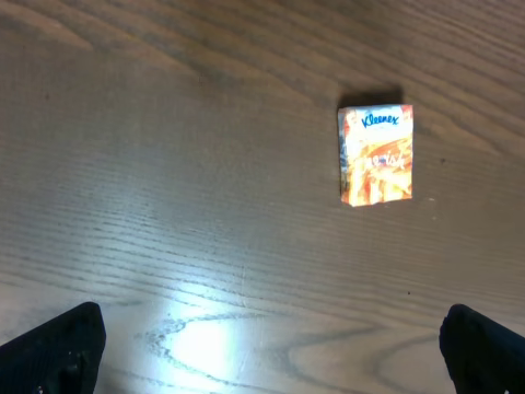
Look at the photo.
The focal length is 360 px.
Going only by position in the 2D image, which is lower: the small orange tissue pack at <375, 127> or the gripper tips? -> The gripper tips are lower in the 2D image.
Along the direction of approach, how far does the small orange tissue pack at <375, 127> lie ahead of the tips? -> Ignoring sideways offset, the small orange tissue pack at <375, 127> is ahead of the fingertips along the tool axis by 18.7 cm.
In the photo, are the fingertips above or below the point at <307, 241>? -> The fingertips appear below the point at <307, 241> in the photo.
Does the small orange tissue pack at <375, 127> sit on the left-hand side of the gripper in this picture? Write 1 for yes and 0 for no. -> 0
